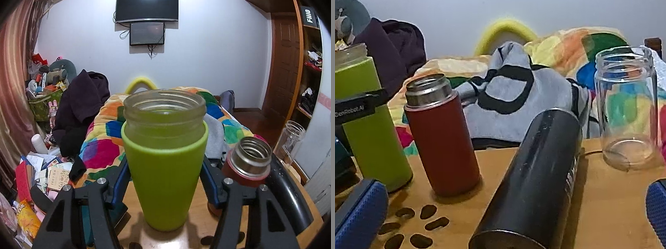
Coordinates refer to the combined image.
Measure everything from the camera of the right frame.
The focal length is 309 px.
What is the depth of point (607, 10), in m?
1.736
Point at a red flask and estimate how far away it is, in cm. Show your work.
Location: (444, 134)
Opposite edges: (416, 144), (468, 129)
Apparent size = sqrt((468 - 416)^2 + (144 - 129)^2) = 54 px
Physical size ≈ 5.8 cm
Distance from the camera = focal length * physical size / apparent size = 309 * 5.8 / 54 = 33.2 cm
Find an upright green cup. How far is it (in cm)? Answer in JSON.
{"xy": [379, 149], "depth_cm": 33.9}
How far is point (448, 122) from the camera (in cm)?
30.4
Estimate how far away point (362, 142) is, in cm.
33.1
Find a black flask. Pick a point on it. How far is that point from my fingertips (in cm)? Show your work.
Where the fingertips would meet: pixel (517, 181), depth ≈ 12.9 cm
Black flask: pixel (532, 204), depth ≈ 21.0 cm
Ahead = object depth - fingertip depth = 21.0 - 12.9 = 8.1 cm
Right of the fingertips ≈ 1.1 cm
Down from the fingertips ≈ 4.0 cm
Total distance = sqrt(ahead^2 + right^2 + down^2) = sqrt(8.1^2 + 1.1^2 + 4.0^2) = 9.1 cm
